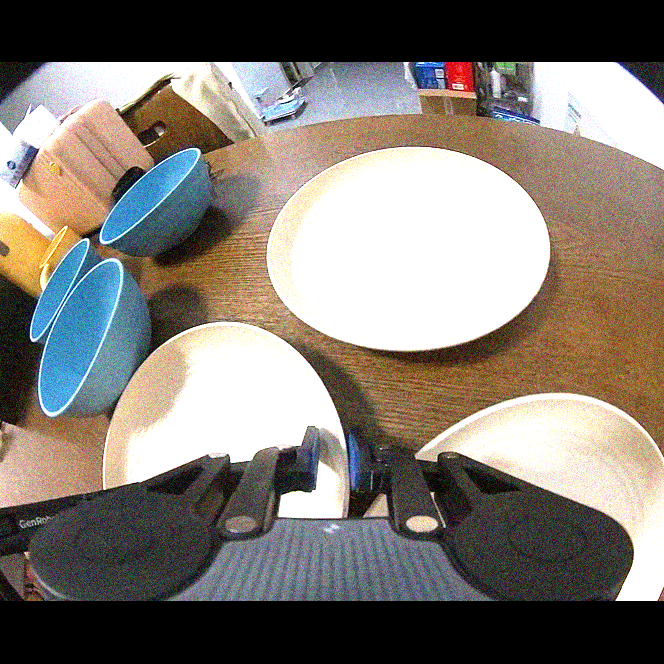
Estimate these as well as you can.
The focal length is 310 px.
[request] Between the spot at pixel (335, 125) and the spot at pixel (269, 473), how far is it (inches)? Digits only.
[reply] 17.1
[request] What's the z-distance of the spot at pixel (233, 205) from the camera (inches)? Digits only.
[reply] 12.3
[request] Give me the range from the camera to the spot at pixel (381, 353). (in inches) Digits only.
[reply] 7.8
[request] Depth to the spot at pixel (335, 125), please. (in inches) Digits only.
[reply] 13.2
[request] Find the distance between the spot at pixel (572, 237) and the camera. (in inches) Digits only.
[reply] 7.4
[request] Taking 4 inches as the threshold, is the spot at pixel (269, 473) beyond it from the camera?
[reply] No
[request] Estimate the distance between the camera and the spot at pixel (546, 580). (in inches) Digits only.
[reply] 1.3
